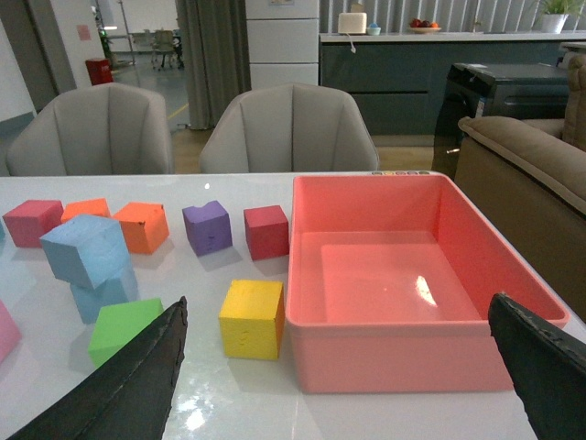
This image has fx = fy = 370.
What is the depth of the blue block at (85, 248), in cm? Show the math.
Real span ≈ 8.4 cm
Edge pixels: (71, 219), (103, 282)
Span in the image = √((103 − 71)² + (282 − 219)²) = 71 px
Distance from the camera = focal length × real span / span in the image = 370 × 8.4 / 71 = 43.8 cm
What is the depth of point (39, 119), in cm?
105.1
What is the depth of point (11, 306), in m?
0.491
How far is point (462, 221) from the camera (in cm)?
51.5
